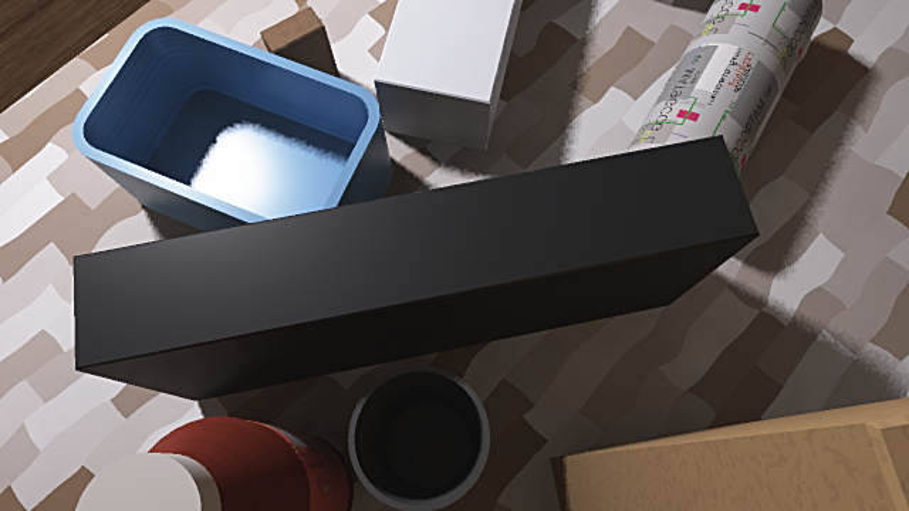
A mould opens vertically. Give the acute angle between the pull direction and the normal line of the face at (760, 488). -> 90°
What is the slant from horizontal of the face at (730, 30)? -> 27°
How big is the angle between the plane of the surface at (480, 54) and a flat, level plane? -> 0°
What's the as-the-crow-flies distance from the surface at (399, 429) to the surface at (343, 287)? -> 11 cm
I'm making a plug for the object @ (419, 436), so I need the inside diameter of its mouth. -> 5 cm
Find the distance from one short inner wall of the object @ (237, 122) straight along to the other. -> 12 cm
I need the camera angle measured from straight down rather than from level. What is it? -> 18°
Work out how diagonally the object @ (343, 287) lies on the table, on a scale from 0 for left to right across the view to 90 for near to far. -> 11°
